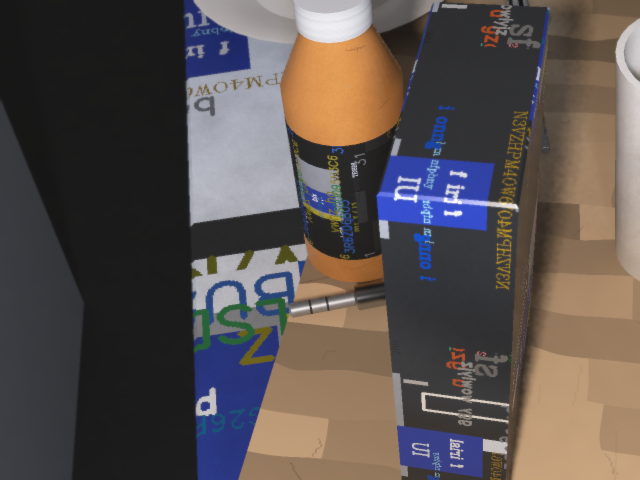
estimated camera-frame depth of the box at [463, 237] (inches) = 11
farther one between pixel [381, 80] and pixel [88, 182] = pixel [88, 182]
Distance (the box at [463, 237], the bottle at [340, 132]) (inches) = 5
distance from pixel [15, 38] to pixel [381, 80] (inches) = 81
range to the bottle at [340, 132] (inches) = 16
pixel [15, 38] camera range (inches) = 91
